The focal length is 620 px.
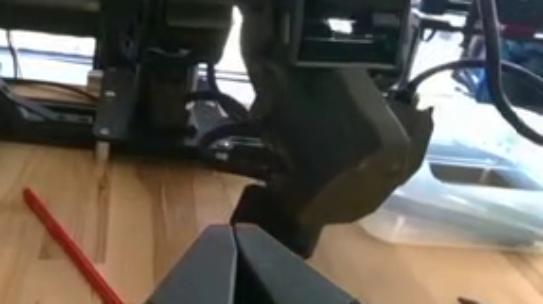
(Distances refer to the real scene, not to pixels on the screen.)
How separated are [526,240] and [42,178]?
0.391 metres

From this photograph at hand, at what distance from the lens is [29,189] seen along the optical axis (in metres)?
0.449

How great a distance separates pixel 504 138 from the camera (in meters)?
0.653

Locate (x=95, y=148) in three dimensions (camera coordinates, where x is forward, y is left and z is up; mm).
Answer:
(543, 161, 3)

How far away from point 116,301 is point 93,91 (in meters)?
0.357

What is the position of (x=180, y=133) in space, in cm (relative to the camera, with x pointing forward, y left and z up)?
(56.4, 8.5, 1.8)

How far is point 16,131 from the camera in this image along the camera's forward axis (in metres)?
0.527

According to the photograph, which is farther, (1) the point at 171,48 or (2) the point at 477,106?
(2) the point at 477,106

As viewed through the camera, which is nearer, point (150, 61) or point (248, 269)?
point (248, 269)

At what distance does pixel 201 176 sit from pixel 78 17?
0.447m

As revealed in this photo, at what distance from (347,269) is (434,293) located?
0.197ft

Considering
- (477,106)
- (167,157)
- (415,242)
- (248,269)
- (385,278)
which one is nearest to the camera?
(248,269)

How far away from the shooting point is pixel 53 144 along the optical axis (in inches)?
21.16

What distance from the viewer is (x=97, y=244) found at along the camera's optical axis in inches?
16.07

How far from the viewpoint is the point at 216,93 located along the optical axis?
1.902 ft

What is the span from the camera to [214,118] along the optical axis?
595 mm

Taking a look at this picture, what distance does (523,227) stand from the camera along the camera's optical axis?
1.680ft

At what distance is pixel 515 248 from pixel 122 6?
0.617m

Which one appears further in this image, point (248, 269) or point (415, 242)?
point (415, 242)

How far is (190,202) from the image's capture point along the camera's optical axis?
0.494 m

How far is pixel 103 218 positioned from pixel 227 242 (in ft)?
1.212

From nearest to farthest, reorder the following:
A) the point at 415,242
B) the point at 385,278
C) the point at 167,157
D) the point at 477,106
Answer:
the point at 385,278 → the point at 415,242 → the point at 167,157 → the point at 477,106

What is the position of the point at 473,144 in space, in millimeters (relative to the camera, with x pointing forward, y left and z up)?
(659, -201, 8)
